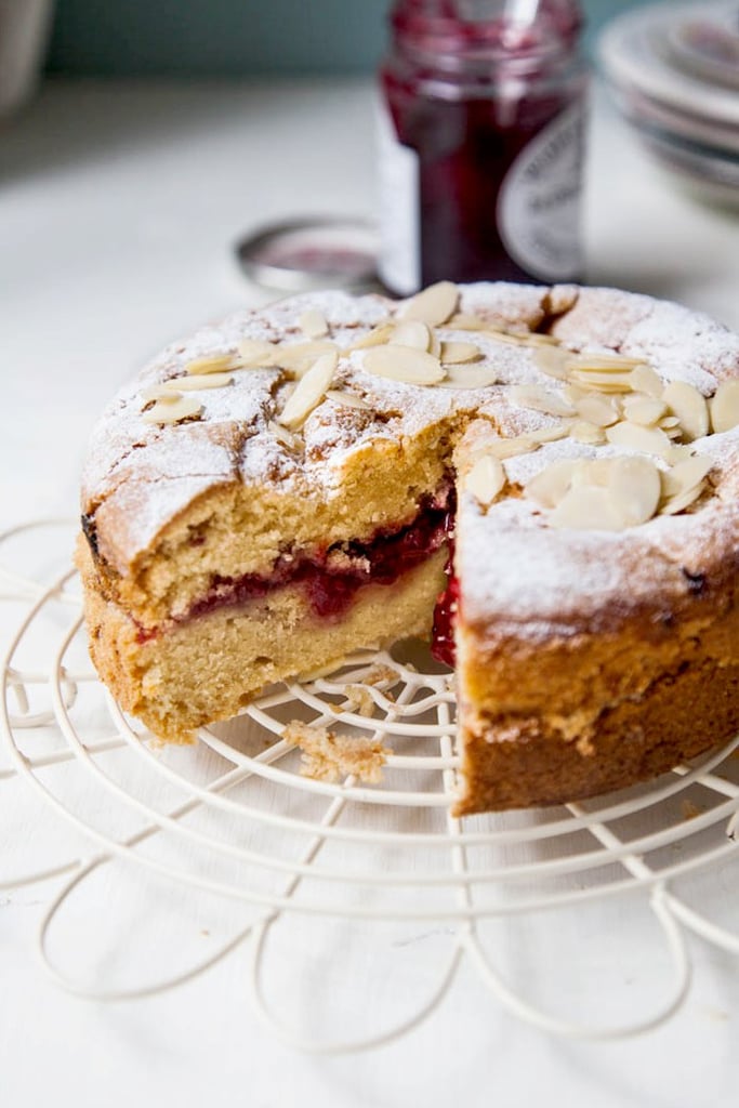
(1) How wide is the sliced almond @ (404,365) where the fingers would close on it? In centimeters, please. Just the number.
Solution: 1.1
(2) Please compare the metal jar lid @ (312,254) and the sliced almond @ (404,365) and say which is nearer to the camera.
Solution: sliced almond
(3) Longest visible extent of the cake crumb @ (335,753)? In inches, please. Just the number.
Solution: 1.2
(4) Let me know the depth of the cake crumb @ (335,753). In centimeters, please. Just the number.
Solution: 57.3
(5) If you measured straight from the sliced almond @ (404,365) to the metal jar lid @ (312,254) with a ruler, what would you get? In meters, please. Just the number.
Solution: 0.284
